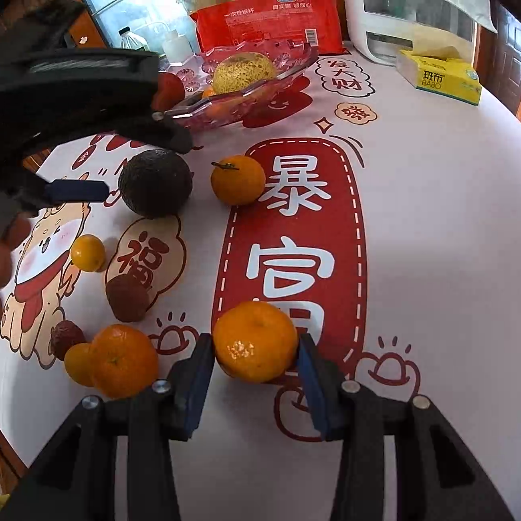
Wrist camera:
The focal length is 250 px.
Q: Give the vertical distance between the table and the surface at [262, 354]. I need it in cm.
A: Its height is 2.7 cm.
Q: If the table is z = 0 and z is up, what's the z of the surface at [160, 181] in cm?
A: It's 3.9 cm up.
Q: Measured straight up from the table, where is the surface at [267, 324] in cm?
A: It's 2.6 cm up.
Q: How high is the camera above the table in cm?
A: It's 13.6 cm up.
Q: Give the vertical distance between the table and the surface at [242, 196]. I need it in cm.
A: It's 1.6 cm up.
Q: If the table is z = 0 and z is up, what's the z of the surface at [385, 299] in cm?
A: Its height is 0.0 cm.
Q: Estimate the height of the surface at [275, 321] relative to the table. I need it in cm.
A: It's 2.5 cm up.
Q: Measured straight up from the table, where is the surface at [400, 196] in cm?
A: Its height is 0.0 cm.
